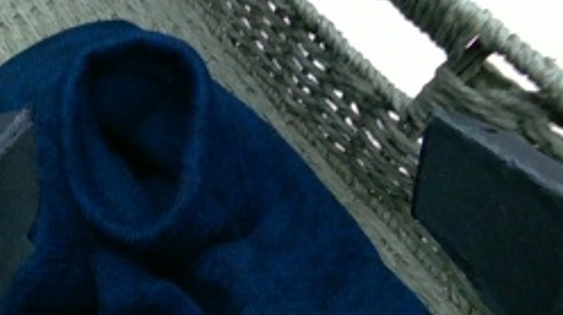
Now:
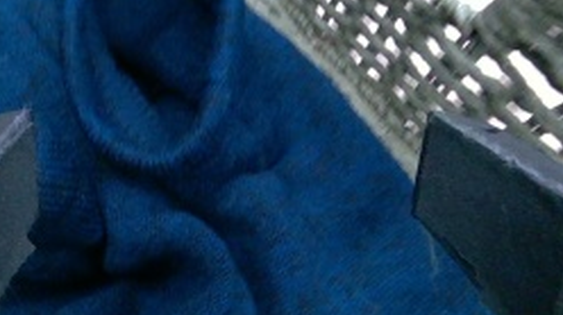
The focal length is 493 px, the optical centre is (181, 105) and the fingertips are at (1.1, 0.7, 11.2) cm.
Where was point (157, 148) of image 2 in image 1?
[140, 224]
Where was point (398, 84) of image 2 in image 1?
[359, 157]
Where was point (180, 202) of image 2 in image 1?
[160, 272]
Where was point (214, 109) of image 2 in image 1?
[186, 190]
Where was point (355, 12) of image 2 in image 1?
[317, 94]
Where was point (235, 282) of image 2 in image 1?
out of view
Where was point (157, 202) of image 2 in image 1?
[140, 272]
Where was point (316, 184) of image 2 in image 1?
[287, 250]
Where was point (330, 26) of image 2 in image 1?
[299, 104]
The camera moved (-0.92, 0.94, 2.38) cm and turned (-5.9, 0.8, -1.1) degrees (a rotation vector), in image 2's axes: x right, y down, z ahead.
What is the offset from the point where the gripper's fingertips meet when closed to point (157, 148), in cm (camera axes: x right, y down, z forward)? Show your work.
Match in image 1: (140, 224)
Lens distortion: small
Corrected for the turn = (140, 224) rotated by (5.9, -0.8, 1.1) degrees = (132, 171)
Disparity in x = 132 − 157 = -25 px
Pixels from centre = 132 − 181 = -49 px
Depth = (focal length × move right − pixels from centre × move ahead) / disparity = (493 × (-0.92) − (-49) × 2.38) / (-25) = (-453.56 − (-116.62)) / (-25) = -336.94 / (-25) = 13.5 cm
Right of the camera = (x − centre x) × depth / focal length = (157 − 181) × 13.5 / 493 = -0.7 cm
Down from the camera = (y − centre y) × depth / focal length = (148 − 105) × 13.5 / 493 = 1.2 cm
Offset = (right, down, depth) − fingertips = (-0.7, 1.2, 13.5) − (1.1, 0.7, 11.2) = (-1.8, 0.5, 2.3) cm
Between the fingers? no
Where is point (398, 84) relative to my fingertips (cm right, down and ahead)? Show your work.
Match in image 1: (359, 157)
Lens distortion: small
Corrected for the turn = (359, 157) rotated by (5.9, -0.8, 1.1) degrees = (350, 109)
Disparity in x = 350 − 398 = -48 px
Pixels from centre = 350 − 181 = 169 px
Depth = (focal length × move right − pixels from centre × move ahead) / disparity = (493 × (-0.92) − 169 × 2.38) / (-48) = (-453.56 − 402.22) / (-48) = -855.78 / (-48) = 17.8 cm
Right of the camera = (x − centre x) × depth / focal length = (398 − 181) × 17.8 / 493 = 7.8 cm
Down from the camera = (y − centre y) × depth / focal length = (84 − 105) × 17.8 / 493 = -0.8 cm
Offset = (right, down, depth) − fingertips = (7.8, -0.8, 17.8) − (1.1, 0.7, 11.2) = (6.7, -1.5, 6.6) cm
Between the fingers? no
